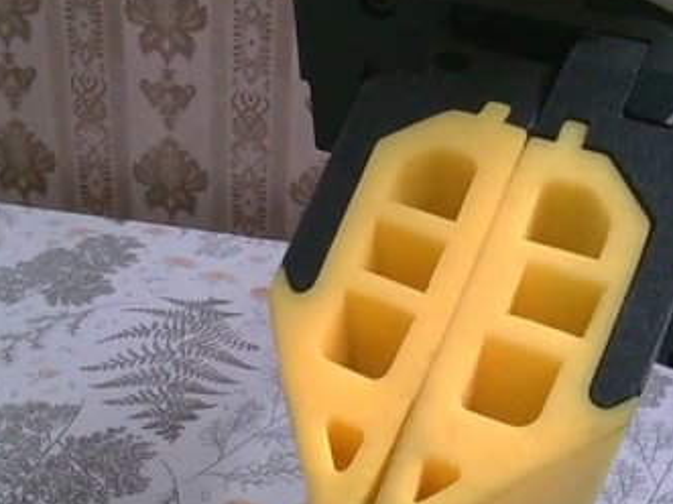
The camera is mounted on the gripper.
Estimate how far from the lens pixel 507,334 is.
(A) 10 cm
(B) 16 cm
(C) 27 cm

A

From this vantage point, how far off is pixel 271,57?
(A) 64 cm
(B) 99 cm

A

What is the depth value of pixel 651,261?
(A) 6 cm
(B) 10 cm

B

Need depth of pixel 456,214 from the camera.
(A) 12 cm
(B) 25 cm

A

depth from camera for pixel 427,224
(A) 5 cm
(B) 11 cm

B

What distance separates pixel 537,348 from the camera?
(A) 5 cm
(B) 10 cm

B

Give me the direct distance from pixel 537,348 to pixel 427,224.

2 cm

